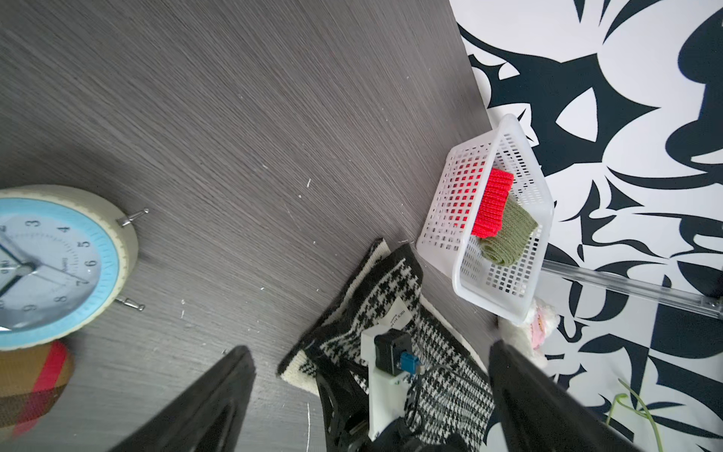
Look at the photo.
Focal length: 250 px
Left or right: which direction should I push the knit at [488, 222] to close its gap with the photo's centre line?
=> Left.
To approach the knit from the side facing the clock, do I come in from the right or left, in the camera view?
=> Left.
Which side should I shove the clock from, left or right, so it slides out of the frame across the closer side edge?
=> Right.
